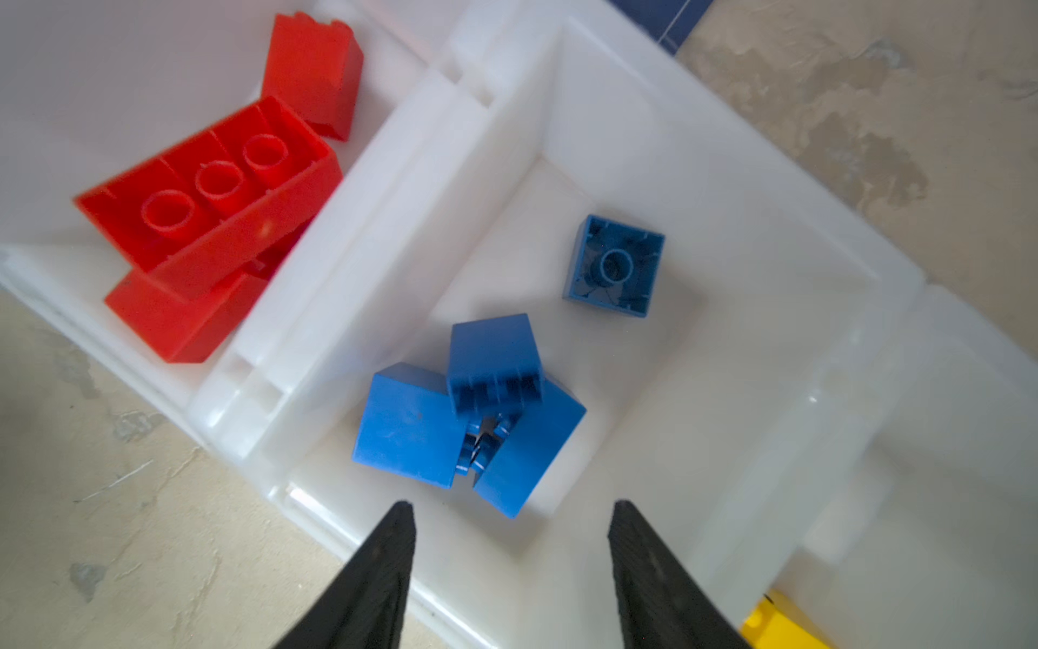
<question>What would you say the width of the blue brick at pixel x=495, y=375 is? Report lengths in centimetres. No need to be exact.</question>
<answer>3 cm</answer>
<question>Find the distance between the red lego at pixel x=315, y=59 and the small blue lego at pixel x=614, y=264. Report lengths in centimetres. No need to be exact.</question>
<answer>15 cm</answer>
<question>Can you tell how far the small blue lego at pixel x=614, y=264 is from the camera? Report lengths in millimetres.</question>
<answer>155 mm</answer>
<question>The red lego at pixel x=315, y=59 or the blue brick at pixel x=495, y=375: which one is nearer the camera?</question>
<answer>the blue brick</answer>
